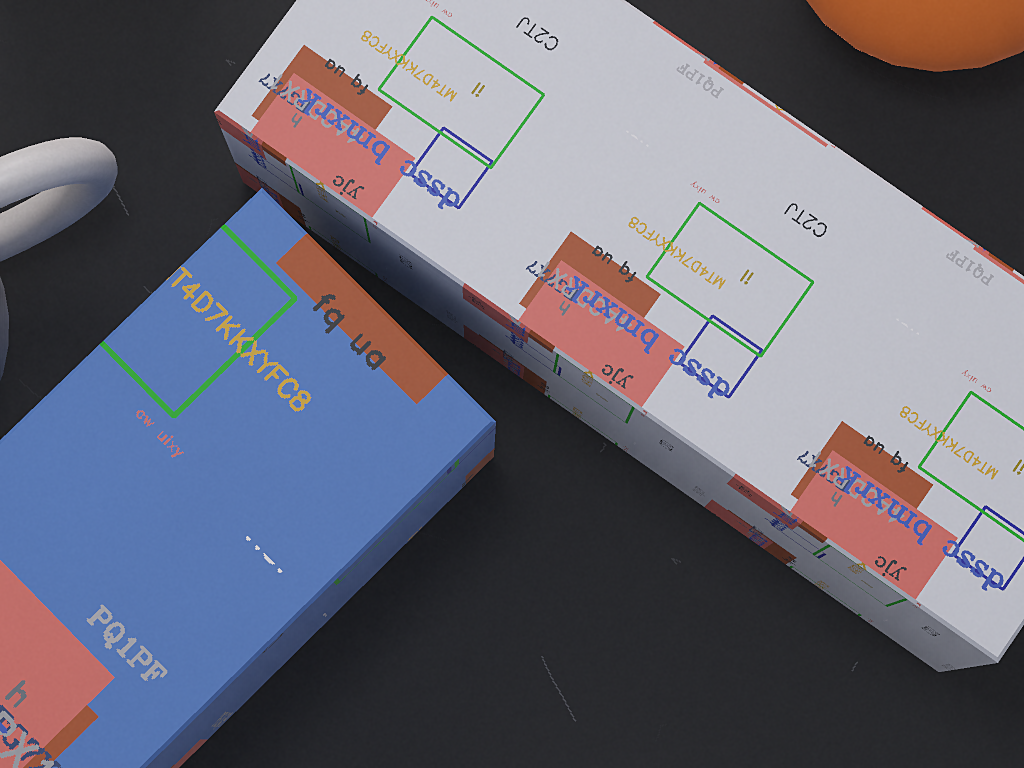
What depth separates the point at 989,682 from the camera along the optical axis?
25.22 inches

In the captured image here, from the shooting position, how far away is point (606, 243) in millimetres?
577

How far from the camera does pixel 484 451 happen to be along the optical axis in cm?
61.2

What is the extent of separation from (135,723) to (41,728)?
1.9cm

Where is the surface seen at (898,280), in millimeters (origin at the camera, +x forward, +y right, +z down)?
(577, 80, -21)

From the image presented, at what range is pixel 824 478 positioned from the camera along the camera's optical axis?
57.1cm

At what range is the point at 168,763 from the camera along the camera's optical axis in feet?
1.976

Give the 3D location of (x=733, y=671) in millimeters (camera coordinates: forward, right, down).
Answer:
(640, 51, 66)

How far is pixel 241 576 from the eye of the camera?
570mm

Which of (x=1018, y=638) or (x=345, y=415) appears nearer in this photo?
(x=345, y=415)

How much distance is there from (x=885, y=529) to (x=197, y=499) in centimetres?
14.1

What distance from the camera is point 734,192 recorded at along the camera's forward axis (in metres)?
0.579

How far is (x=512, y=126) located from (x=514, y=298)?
0.036 meters

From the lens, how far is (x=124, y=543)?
57.1 centimetres

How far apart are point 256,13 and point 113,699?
0.586 feet

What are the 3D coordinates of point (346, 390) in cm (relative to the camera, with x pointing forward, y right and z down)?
(57.5, -3.4, 0.1)

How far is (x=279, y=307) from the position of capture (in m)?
0.577

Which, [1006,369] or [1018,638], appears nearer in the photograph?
[1006,369]

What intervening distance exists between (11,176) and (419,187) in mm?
86

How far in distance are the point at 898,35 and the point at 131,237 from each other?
0.601 feet
